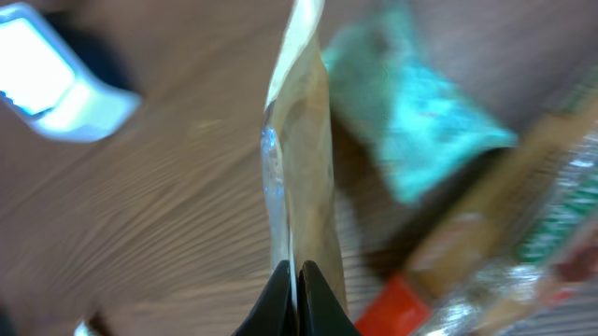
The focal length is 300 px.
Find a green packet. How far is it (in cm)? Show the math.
Pixel: (424, 130)
Edges: (353, 24), (456, 169)
Span in pixels = √((456 − 353)² + (169 − 24)²) = 178 px
Physical span ≈ 13.3 cm
Depth = focal length × physical span / span in pixels = 300 × 13.3 / 178 = 22.4 cm
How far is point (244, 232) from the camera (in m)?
0.30
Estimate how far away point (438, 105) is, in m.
0.21
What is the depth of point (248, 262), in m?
0.30
